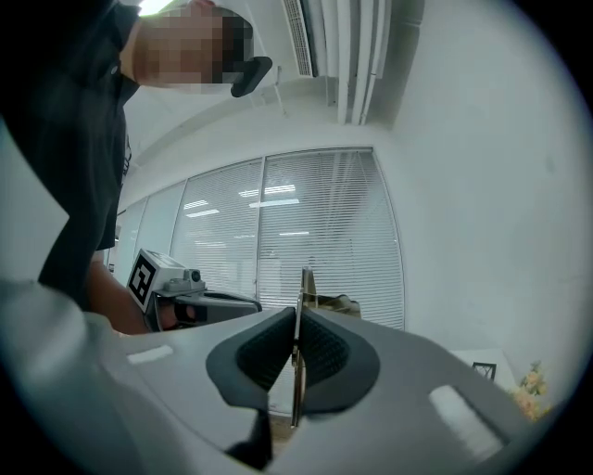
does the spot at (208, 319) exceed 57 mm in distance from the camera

Yes

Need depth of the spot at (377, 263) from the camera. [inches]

Estimated at 38.4 in.

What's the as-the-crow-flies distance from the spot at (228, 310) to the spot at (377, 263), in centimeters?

It's about 108.7 cm.

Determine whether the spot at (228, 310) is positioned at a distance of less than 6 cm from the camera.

No

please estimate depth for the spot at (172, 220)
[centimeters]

Depth: 141.5 cm.

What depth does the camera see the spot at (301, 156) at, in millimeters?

1305 mm or so.

